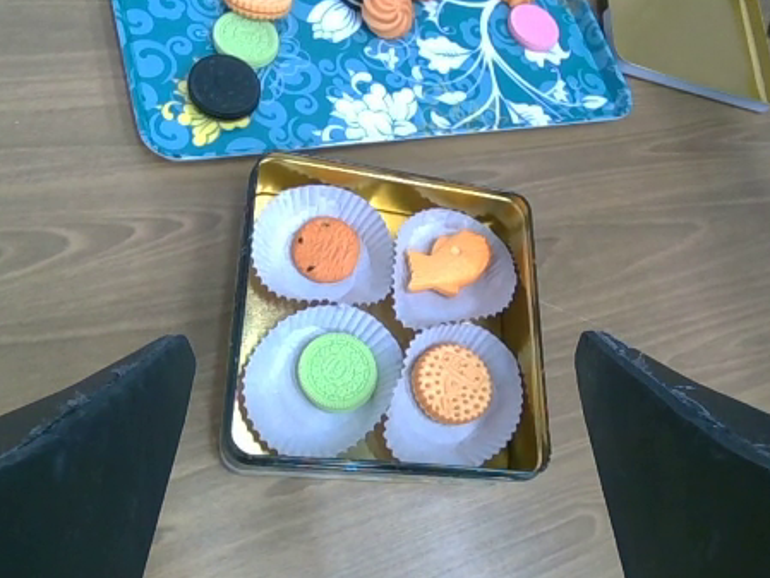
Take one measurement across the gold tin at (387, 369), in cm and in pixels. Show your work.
Physical size ~ 17.6 cm
Edges: (383, 476), (396, 173)
Apparent size = sqrt((396 - 383)**2 + (476 - 173)**2) = 303 px
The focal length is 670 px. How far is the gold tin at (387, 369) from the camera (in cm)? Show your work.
Distance from the camera = focal length * physical size / apparent size = 670 * 17.6 / 303 = 38.9 cm
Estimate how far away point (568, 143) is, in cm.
51.8
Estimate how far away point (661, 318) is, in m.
0.479
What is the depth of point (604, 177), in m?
0.515
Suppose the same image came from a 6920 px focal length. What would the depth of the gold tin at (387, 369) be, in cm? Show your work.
Distance from the camera = focal length * physical size / apparent size = 6920 * 17.6 / 303 = 402.0 cm
